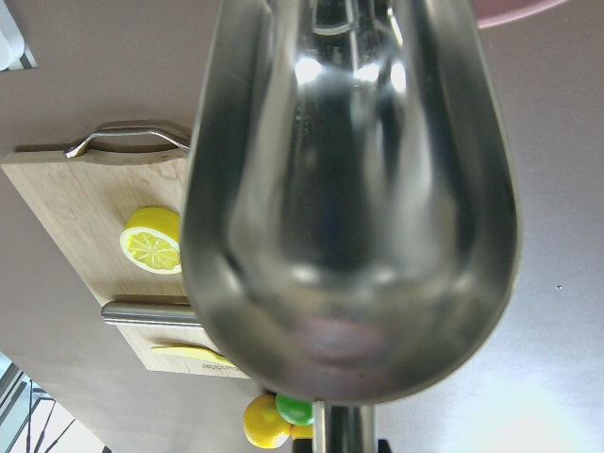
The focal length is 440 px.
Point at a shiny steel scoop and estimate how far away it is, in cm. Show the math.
Pixel: (349, 245)
Edges: (186, 202), (514, 202)
Apparent span = 514 − 186 = 328 px
Real span ≈ 9.8 cm
Distance from the camera = focal length × real span / apparent span = 440 × 9.8 / 328 = 13.1 cm
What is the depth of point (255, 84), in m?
0.132
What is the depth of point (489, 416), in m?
0.550
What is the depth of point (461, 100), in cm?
12.8
